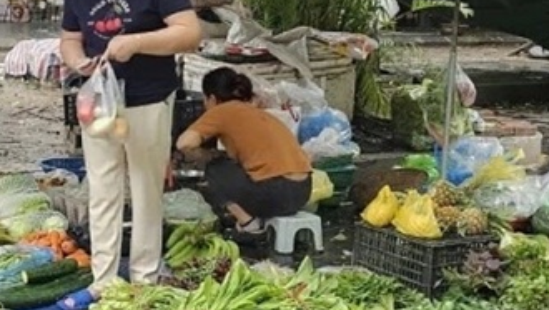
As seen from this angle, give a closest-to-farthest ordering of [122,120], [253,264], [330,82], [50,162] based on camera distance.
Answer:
[122,120], [253,264], [50,162], [330,82]

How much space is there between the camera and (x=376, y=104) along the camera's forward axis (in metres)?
10.3

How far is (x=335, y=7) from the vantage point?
10.1 meters

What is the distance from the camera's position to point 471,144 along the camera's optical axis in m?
7.59

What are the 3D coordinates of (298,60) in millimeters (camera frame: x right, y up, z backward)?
(196, 810, -8950)

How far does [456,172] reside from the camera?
744 centimetres

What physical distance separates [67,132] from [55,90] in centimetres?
495

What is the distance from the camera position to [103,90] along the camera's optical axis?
15.5 ft

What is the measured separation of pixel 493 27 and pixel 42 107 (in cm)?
642

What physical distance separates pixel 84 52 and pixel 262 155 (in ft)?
4.92

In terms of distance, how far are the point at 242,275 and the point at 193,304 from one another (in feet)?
0.88

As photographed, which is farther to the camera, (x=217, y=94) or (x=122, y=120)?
(x=217, y=94)

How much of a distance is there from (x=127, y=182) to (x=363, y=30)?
17.2 feet

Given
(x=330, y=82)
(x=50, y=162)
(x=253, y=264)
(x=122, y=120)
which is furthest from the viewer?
(x=330, y=82)

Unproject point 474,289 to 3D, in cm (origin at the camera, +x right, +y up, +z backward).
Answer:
(90, -61, -476)

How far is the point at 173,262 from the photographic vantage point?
5.62 metres

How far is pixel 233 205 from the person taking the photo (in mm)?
6327

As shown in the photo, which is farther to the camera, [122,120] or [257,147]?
[257,147]

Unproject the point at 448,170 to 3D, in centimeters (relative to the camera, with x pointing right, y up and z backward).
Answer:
(121, -12, -743)

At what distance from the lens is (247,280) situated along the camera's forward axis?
4568mm

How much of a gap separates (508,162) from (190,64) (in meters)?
3.30

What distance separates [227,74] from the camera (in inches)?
245

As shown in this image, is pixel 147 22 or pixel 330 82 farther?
pixel 330 82
